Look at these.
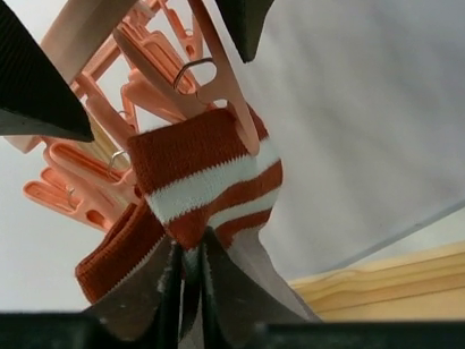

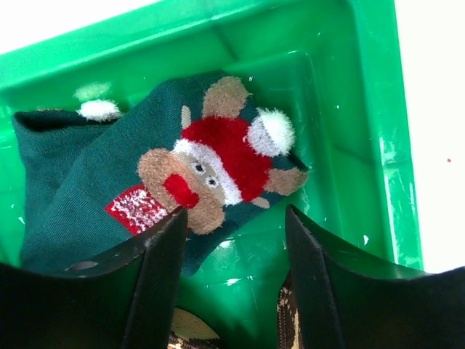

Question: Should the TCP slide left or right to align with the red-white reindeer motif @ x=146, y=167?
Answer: left

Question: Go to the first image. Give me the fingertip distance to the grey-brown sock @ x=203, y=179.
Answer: approximately 2.7 cm

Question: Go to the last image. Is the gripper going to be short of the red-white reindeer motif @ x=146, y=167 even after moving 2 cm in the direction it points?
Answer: no

